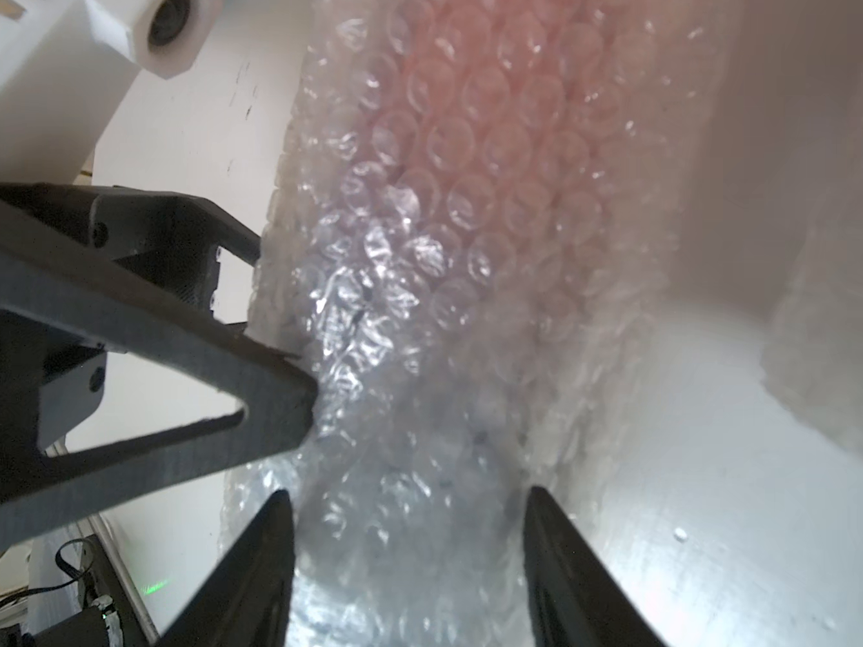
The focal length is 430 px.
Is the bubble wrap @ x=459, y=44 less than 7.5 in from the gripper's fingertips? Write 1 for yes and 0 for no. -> 1
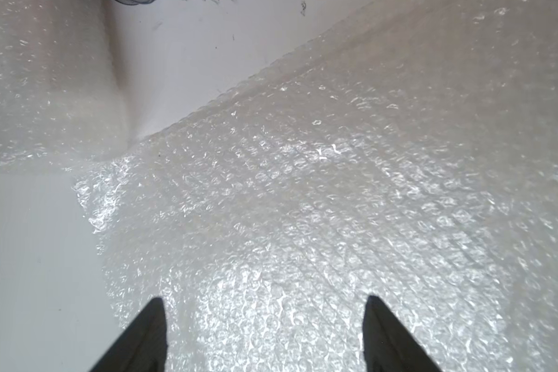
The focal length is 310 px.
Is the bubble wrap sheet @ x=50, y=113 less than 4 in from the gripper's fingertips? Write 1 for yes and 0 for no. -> 0
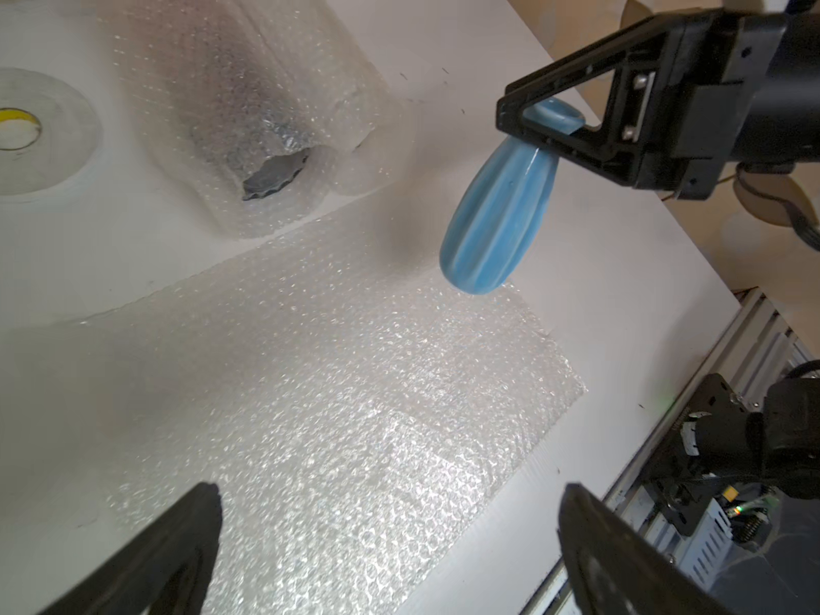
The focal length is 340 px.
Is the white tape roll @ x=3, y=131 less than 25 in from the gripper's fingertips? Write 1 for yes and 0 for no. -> 1
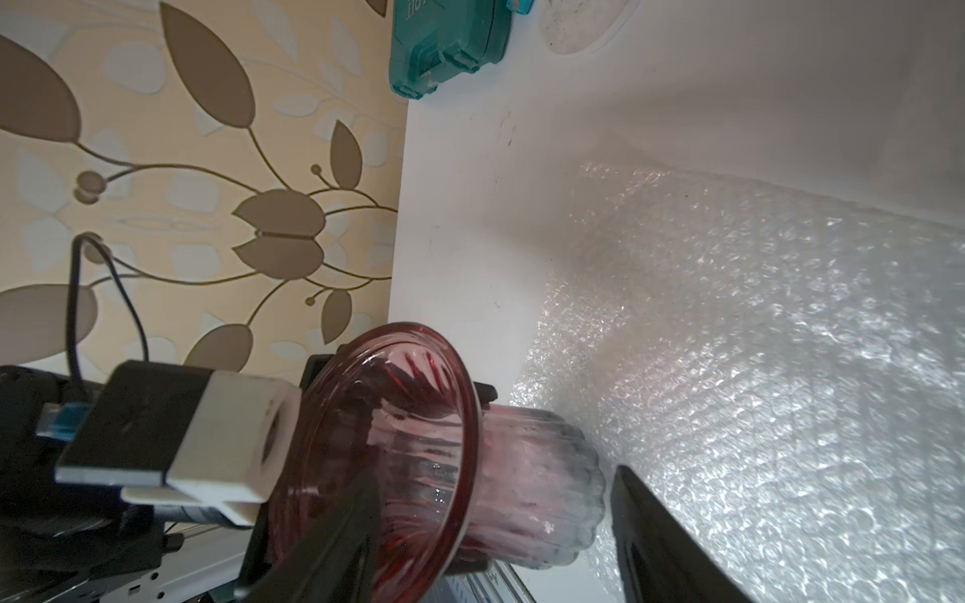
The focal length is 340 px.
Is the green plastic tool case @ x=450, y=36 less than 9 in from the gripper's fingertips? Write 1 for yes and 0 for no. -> 0
